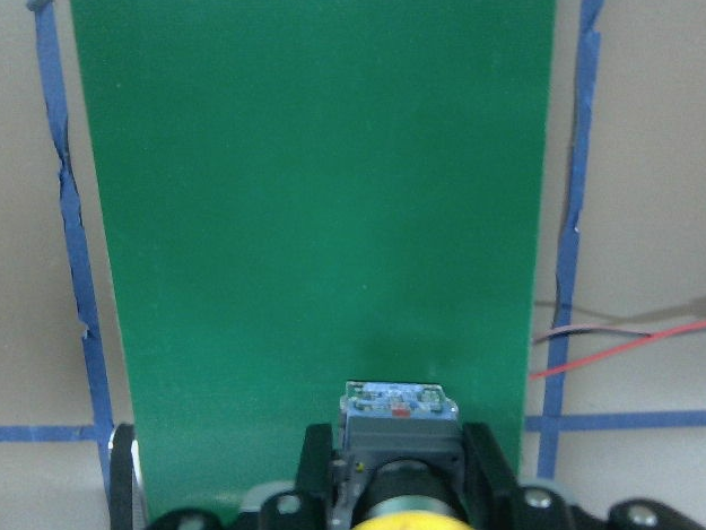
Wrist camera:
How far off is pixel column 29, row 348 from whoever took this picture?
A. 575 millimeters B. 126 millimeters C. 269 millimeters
C. 269 millimeters

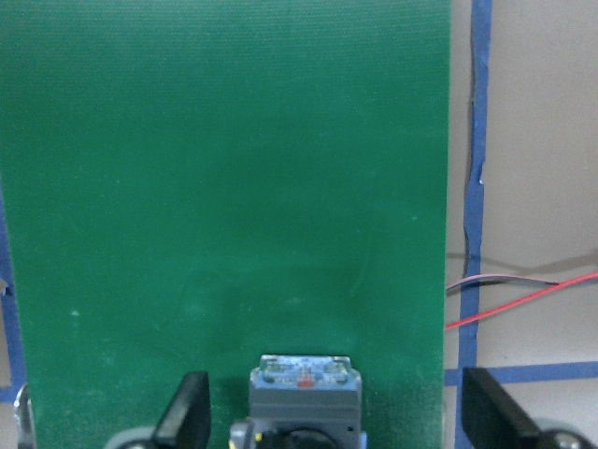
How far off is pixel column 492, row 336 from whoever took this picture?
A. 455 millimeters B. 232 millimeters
B. 232 millimeters

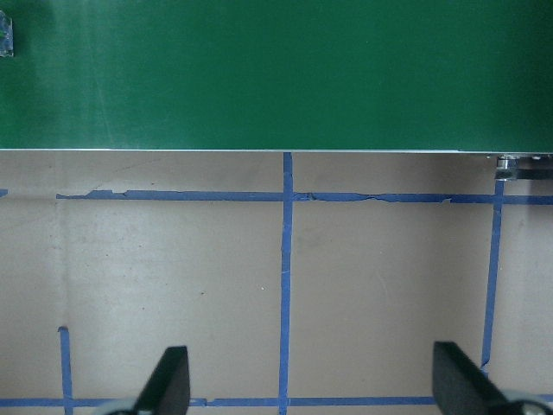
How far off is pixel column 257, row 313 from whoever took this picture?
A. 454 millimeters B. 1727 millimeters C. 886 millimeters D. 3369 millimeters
A. 454 millimeters

